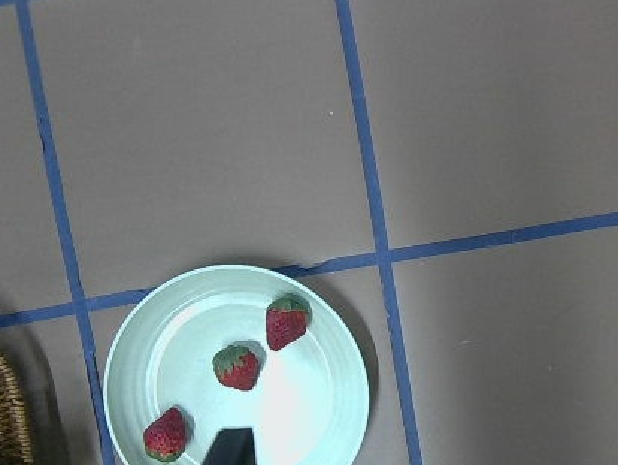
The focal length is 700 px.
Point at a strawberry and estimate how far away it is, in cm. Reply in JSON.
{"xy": [235, 362], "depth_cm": 50.5}
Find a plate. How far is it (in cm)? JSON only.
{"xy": [303, 410], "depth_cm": 53.1}
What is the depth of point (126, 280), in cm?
53.4
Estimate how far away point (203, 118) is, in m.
0.52
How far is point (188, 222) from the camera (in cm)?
52.7
